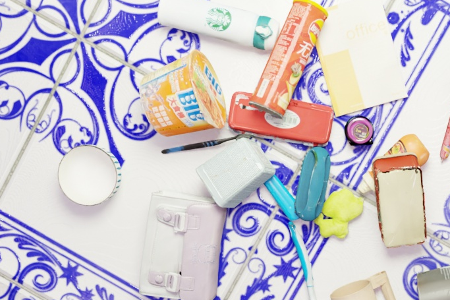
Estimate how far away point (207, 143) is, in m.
1.164
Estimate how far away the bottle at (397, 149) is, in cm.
114.8
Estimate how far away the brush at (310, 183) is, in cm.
114.2
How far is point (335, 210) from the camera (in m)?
1.155
